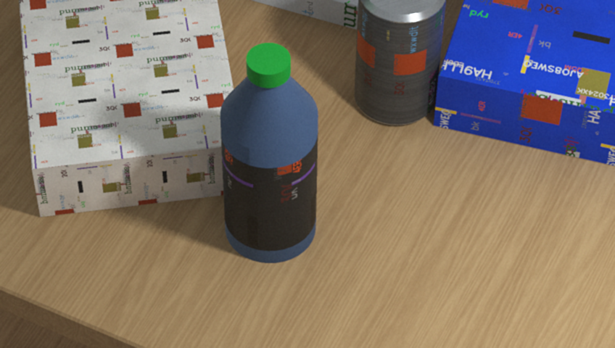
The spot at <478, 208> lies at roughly 1.30 m from the camera.
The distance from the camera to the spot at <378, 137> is 1.34 m.
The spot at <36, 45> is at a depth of 1.32 m.
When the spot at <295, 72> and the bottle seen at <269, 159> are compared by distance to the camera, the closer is the bottle seen at <269, 159>.
